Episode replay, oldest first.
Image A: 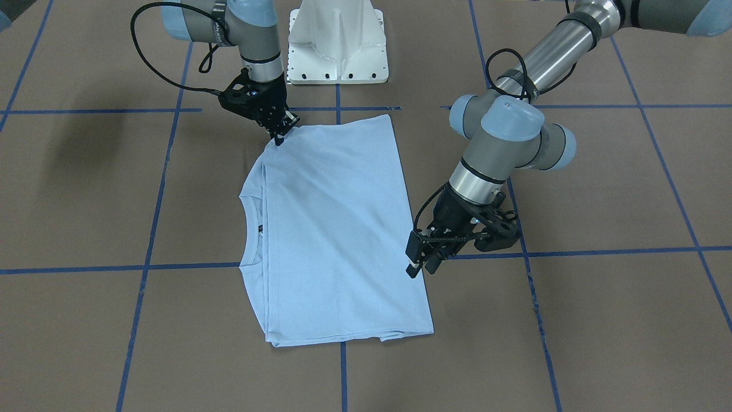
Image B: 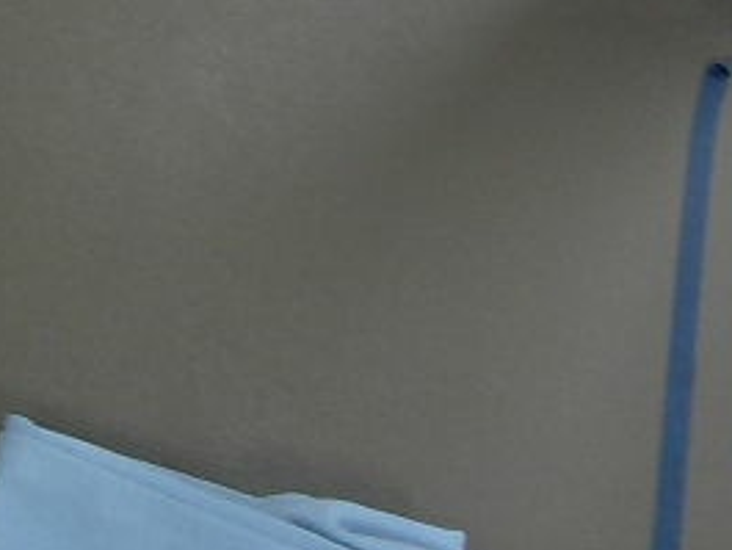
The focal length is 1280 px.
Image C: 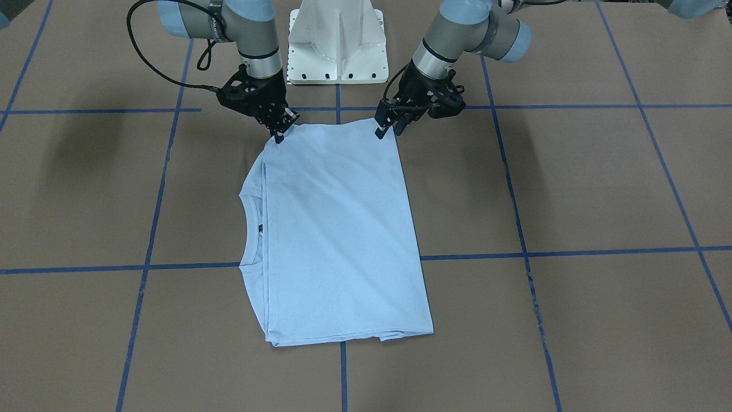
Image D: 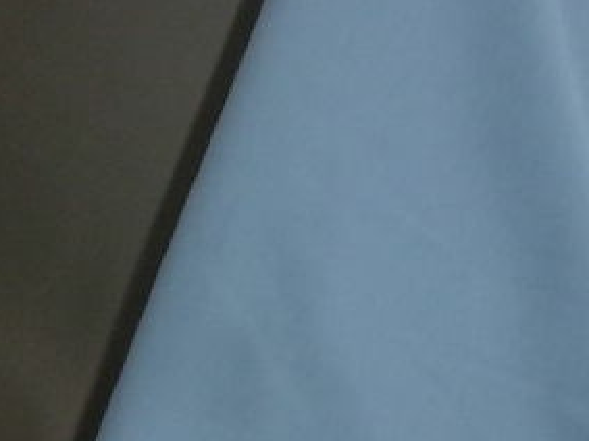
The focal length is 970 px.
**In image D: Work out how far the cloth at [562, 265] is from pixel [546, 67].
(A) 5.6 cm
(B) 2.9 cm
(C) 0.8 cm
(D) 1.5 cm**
A

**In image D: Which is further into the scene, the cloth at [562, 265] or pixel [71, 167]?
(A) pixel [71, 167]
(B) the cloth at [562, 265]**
B

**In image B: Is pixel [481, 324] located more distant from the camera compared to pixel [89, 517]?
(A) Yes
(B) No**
A

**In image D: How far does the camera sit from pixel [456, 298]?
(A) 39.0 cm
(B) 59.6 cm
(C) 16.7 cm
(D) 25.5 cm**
D

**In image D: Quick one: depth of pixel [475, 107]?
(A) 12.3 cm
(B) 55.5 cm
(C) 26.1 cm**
C

